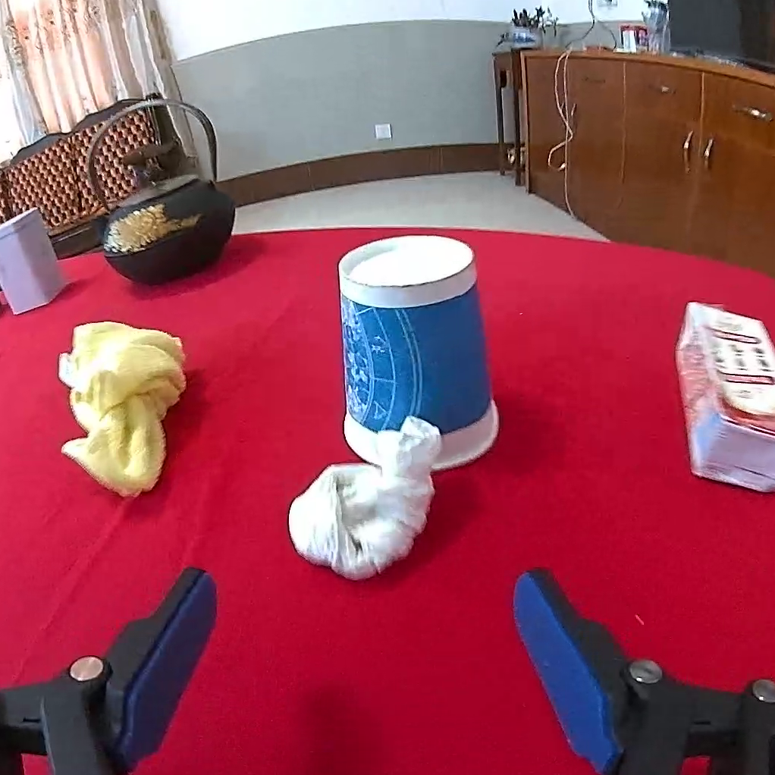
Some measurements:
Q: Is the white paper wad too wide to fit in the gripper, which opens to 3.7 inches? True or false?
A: False.
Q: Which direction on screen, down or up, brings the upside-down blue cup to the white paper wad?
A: Down.
